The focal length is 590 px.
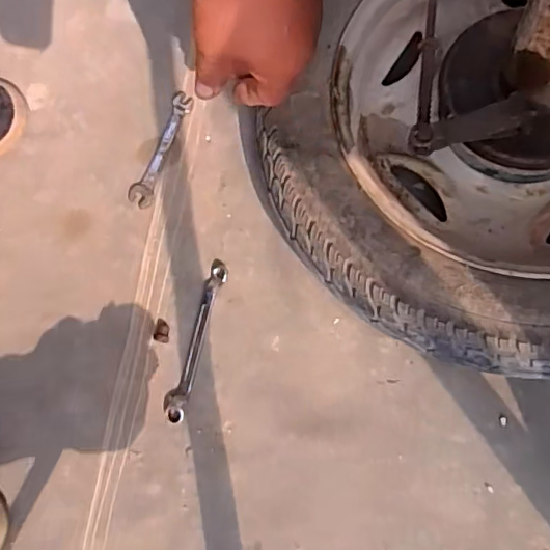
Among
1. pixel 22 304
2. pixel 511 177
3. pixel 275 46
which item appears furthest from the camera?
pixel 22 304

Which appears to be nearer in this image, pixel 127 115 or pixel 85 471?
pixel 85 471

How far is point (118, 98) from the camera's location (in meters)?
0.573

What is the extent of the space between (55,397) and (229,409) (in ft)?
0.504

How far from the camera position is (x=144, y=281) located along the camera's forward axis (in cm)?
53.5

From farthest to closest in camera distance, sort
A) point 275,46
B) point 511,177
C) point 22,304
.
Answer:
point 22,304 > point 511,177 > point 275,46

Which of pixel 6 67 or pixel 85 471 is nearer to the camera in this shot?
pixel 85 471

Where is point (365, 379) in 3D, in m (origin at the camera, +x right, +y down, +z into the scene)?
(0.079, 0.091, 0.512)

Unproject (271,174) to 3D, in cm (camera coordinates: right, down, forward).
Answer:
(-0.3, -8.4, 49.1)

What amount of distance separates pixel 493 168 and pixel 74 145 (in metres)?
0.378

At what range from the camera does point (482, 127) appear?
43.6 cm

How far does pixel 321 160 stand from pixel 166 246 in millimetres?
167

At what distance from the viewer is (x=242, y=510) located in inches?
19.24

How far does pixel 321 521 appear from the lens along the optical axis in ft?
1.596

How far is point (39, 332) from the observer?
531mm

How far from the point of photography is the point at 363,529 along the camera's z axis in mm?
490

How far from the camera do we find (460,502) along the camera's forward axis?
489 millimetres

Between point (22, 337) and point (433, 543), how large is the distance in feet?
1.311

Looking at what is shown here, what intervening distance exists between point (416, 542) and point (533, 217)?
289 millimetres

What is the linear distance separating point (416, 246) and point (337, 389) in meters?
0.148

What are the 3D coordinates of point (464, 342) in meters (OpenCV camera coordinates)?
(0.139, 0.050, 0.430)

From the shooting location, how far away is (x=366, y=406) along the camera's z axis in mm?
507
